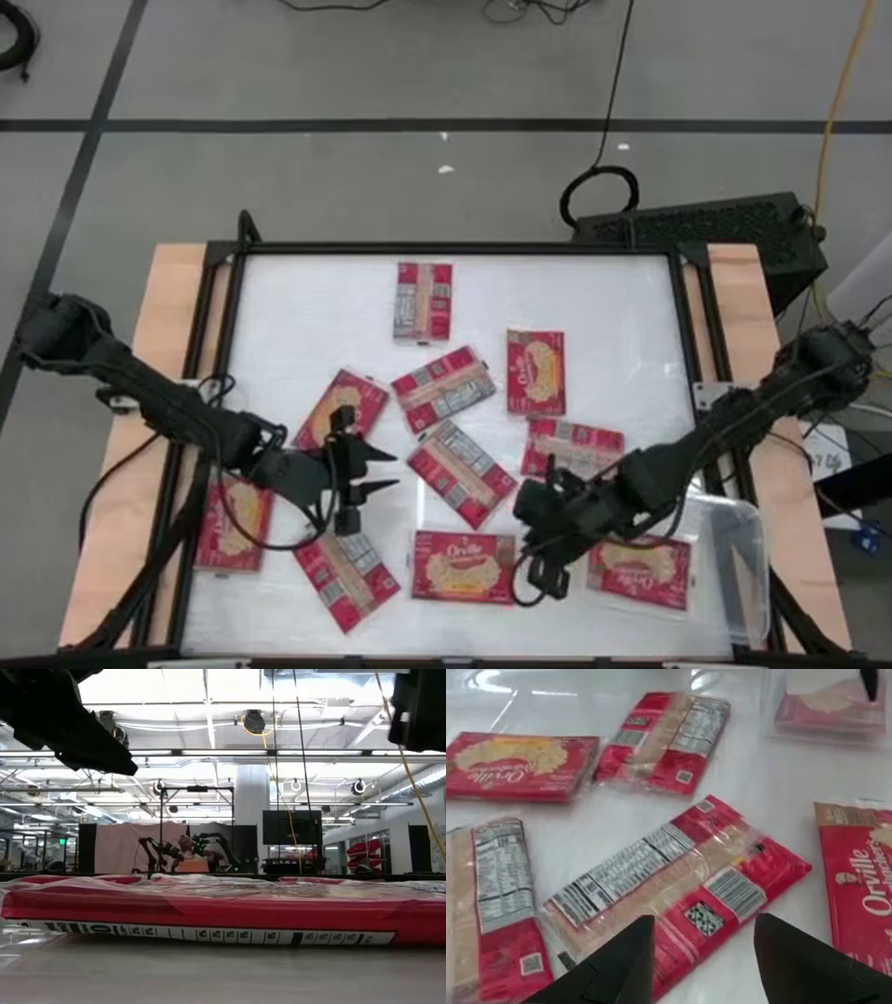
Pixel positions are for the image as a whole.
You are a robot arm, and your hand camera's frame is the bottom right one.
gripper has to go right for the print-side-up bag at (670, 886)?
No

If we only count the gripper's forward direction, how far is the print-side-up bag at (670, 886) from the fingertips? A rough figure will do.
0.13 meters

